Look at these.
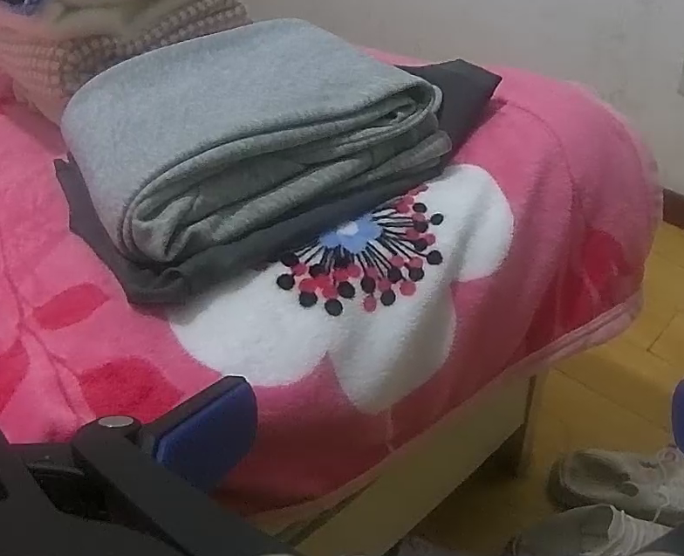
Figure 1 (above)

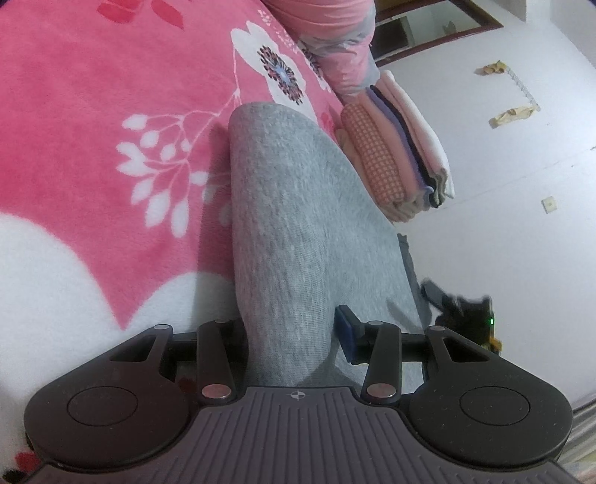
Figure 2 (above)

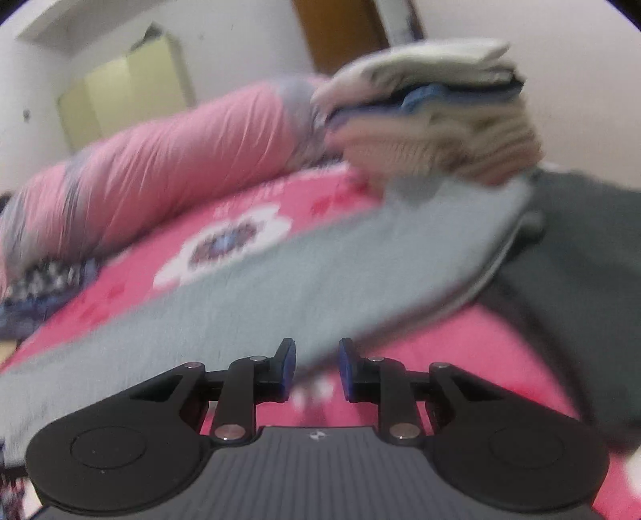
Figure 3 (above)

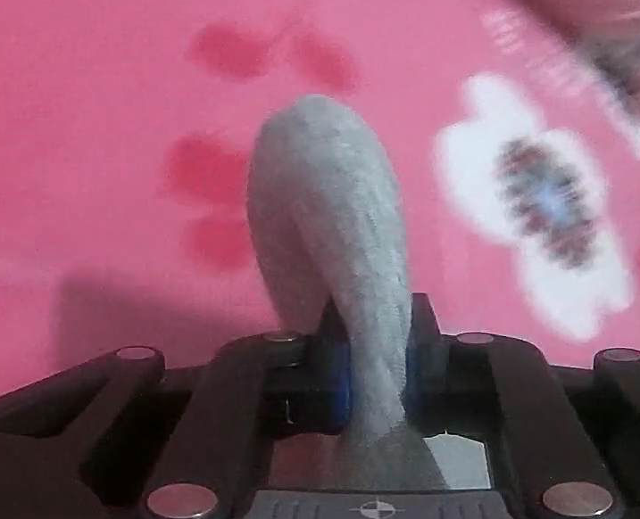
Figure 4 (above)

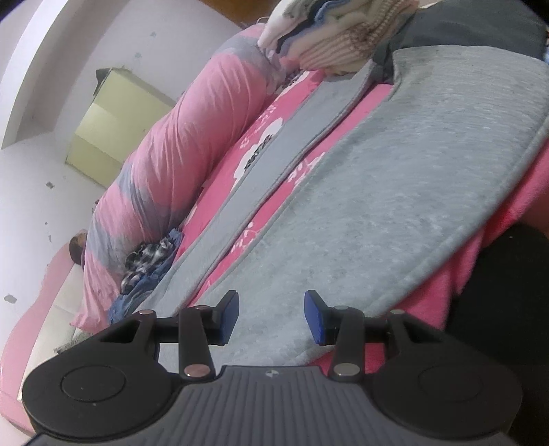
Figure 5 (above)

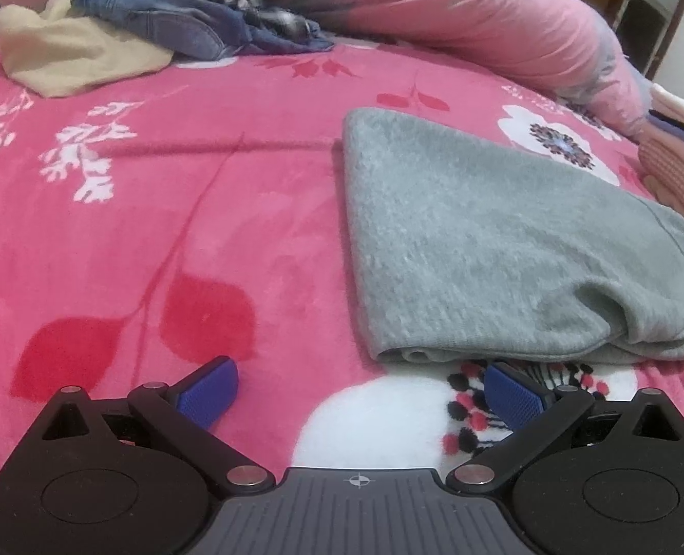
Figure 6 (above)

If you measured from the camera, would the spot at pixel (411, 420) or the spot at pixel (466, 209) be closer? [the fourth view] Of the spot at pixel (411, 420) and the spot at pixel (466, 209), the lower depth value goes to the spot at pixel (411, 420).
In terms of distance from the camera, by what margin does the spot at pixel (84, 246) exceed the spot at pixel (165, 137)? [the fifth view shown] Along the optical axis, the spot at pixel (84, 246) is offset behind the spot at pixel (165, 137) by 51.2 centimetres.
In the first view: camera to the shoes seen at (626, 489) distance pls The shoes seen at (626, 489) is at a depth of 72.3 centimetres.
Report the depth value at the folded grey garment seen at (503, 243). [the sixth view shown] The folded grey garment seen at (503, 243) appears at a camera distance of 20.9 centimetres.
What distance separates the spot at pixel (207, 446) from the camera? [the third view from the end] The spot at pixel (207, 446) lies at roughly 7.6 centimetres from the camera.
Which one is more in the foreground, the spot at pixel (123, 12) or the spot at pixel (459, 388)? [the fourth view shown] Looking at the spot at pixel (123, 12) and the spot at pixel (459, 388), the camera sits closer to the spot at pixel (459, 388).
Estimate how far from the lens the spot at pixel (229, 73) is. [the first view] The z-distance from the camera to the spot at pixel (229, 73) is 48.5 centimetres.
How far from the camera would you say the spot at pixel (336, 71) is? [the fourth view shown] The spot at pixel (336, 71) sits 40.2 centimetres from the camera.
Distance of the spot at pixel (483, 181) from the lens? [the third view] Relative to the camera, the spot at pixel (483, 181) sits at a depth of 32.6 centimetres.
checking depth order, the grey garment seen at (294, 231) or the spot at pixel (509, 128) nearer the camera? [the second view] Of the grey garment seen at (294, 231) and the spot at pixel (509, 128), the one in front from the camera's view is the grey garment seen at (294, 231).
